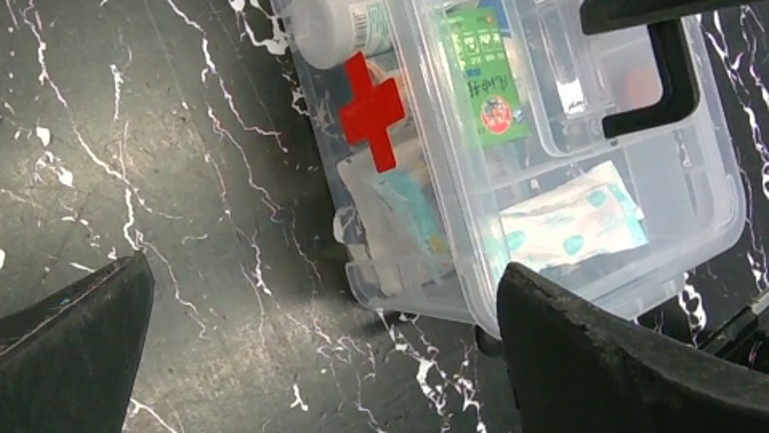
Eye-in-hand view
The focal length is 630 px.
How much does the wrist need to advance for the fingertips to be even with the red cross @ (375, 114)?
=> Around 13.5 cm.
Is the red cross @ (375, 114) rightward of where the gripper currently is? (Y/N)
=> Y.
